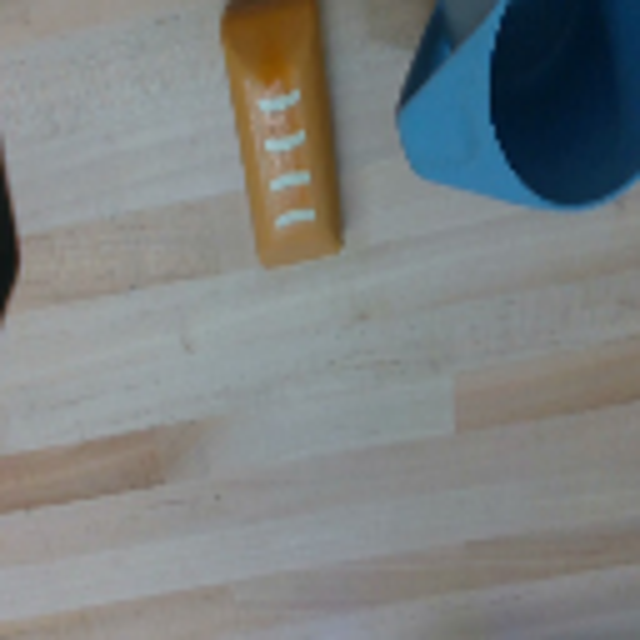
[request] Give the depth of pixel (272, 317) relative to the camera. I need it in inches.
[reply] About 14.7 in.
[request] Taking the blue cup at (537, 102) as the reference, how far behind it is pixel (552, 217) in depth in inches?
[reply] About 2.1 in.
[request] Range to pixel (557, 222) in inches?
[reply] About 14.0 in.
[request] How far apart, point to point, are pixel (492, 602) and the blue cup at (537, 102) in inches?
[reply] About 11.3 in.
[request] what depth is pixel (492, 602) at
I need it in inches.
[reply] About 18.2 in.
